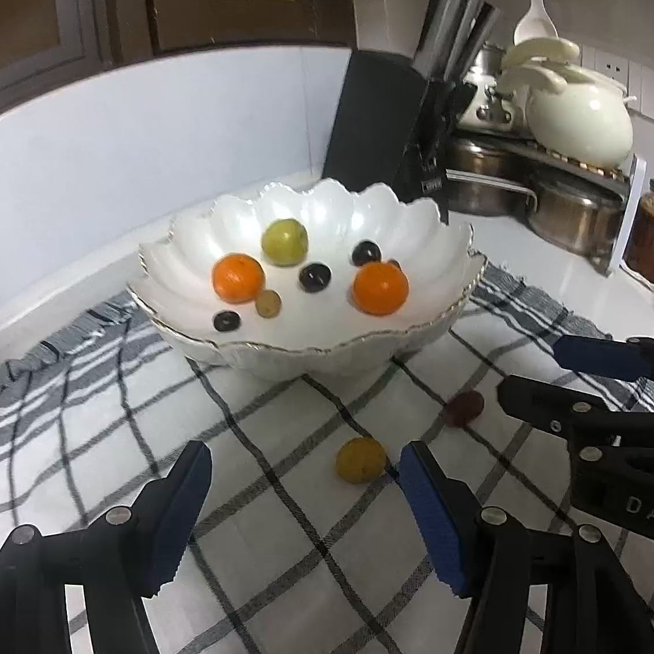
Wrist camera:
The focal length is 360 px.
Suppose a sound pulse were emitted from the camera. Which would it hit later, the green plum or the small yellow fruit at x=362, y=456?
A: the small yellow fruit B: the green plum
Answer: B
If a sensor reports each object's distance from the lens in meters, which reading would be lower, the small yellow fruit at x=362, y=456 or the green plum?
A: the small yellow fruit B: the green plum
Answer: A
